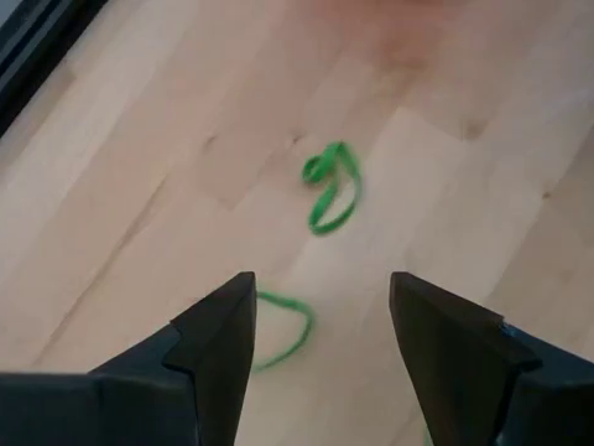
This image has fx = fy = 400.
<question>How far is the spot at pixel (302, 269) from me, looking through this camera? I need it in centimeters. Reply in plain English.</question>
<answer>The camera sees the spot at pixel (302, 269) at a depth of 22.0 cm.</answer>
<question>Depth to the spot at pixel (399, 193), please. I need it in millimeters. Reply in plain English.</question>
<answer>From the lens, the spot at pixel (399, 193) is about 223 mm away.</answer>
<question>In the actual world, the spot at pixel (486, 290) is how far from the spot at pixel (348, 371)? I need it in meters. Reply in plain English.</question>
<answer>The straight-line distance between the spot at pixel (486, 290) and the spot at pixel (348, 371) is 0.083 m.</answer>
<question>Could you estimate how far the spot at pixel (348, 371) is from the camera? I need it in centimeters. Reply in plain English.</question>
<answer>From where the picture was taken, the spot at pixel (348, 371) is about 20.7 cm away.</answer>
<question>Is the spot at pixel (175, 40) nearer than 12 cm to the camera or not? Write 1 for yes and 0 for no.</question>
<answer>0</answer>
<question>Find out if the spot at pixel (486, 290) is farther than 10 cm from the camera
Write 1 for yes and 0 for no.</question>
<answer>1</answer>
